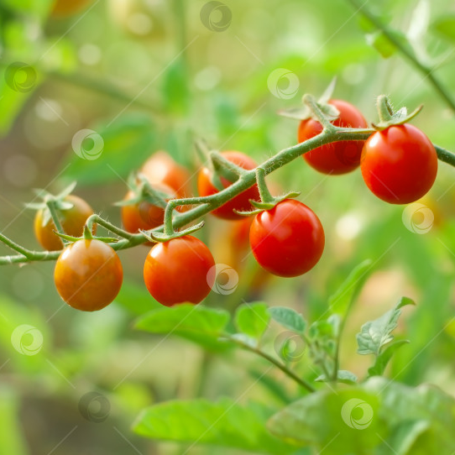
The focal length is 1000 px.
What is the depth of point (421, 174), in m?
0.307
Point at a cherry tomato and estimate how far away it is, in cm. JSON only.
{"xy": [399, 164], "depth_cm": 30.1}
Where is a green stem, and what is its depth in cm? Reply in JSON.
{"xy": [275, 364], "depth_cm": 33.5}
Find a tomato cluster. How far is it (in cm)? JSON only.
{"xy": [267, 231], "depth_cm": 31.5}
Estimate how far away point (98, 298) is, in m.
0.315
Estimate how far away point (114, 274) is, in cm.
31.5
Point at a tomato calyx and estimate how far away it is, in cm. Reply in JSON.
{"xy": [269, 203], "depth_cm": 31.5}
